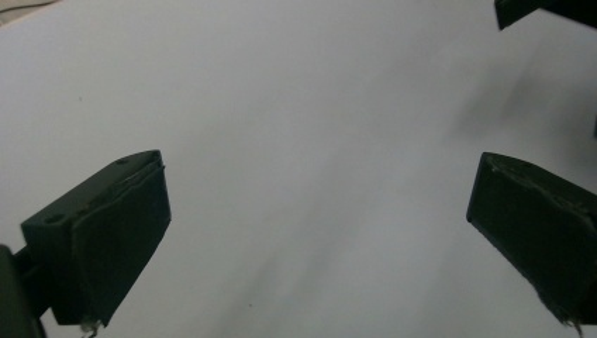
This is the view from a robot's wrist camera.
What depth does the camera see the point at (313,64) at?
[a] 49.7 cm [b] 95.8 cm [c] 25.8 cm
[c]
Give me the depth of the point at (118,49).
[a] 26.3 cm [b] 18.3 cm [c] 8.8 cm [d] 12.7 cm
[a]
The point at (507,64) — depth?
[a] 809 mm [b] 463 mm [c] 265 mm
[c]
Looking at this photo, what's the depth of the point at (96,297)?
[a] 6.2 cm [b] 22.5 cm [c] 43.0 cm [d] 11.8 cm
[a]
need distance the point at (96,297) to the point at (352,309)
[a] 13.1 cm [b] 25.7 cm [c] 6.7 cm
[a]
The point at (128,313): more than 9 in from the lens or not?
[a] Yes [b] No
[b]
